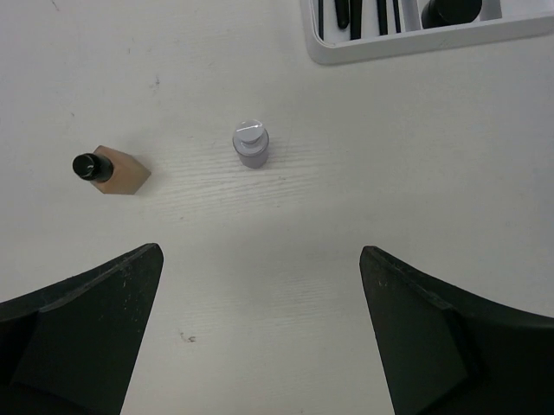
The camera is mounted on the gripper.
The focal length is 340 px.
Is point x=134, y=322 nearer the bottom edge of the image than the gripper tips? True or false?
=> true
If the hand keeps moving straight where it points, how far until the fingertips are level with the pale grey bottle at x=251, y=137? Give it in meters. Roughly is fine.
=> 0.12 meters
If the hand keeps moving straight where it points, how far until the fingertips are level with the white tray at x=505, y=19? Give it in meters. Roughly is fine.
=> 0.26 meters
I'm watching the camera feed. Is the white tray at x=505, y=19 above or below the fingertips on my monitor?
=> above
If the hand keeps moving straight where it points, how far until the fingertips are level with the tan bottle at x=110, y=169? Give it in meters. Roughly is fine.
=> 0.12 meters
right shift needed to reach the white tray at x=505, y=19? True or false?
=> true
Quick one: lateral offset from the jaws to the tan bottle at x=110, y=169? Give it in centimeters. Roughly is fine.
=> 13 centimeters to the left
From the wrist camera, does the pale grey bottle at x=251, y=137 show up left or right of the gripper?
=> left
